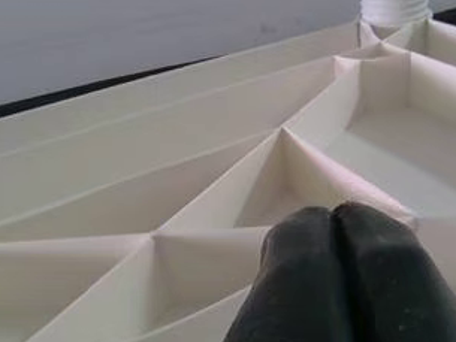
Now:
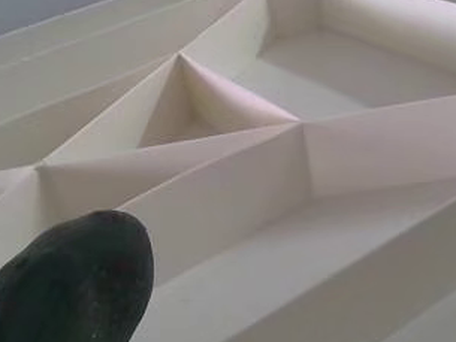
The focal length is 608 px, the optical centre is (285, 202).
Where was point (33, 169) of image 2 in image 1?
[150, 237]
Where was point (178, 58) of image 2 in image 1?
[281, 132]
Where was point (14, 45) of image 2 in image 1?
[118, 103]
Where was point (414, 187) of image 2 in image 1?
out of view
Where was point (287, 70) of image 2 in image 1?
[377, 148]
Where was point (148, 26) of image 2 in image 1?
[245, 93]
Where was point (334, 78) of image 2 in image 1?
[425, 161]
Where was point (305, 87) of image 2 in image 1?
[397, 167]
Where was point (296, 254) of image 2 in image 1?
out of view
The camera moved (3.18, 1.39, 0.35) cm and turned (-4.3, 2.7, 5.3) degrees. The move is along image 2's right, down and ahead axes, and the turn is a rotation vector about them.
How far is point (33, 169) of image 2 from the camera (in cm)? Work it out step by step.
Match in image 1: (150, 237)
Lens distortion: small
Without the rotation = (150, 237) rotated by (4.3, -2.7, -5.3) degrees = (122, 205)
Disparity in x = 122 - 33 = 89 px
Pixels from centre = 122 - 285 = -163 px
Depth = (focal length * move right - pixels from centre * move ahead) / disparity = (608 * 3.18 - (-163) * 0.35) / 89 = (1933.44 - (-57.05)) / 89 = 1990.49 / 89 = 22.4 cm
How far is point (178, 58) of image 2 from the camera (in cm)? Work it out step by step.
Match in image 1: (281, 132)
Lens distortion: small
Without the rotation = (281, 132) rotated by (4.3, -2.7, -5.3) degrees = (243, 87)
Disparity in x = 243 - 178 = 65 px
Pixels from centre = 243 - 285 = -42 px
Depth = (focal length * move right - pixels from centre * move ahead) / disparity = (608 * 3.18 - (-42) * 0.35) / 65 = (1933.44 - (-14.7)) / 65 = 1948.14 / 65 = 30.0 cm
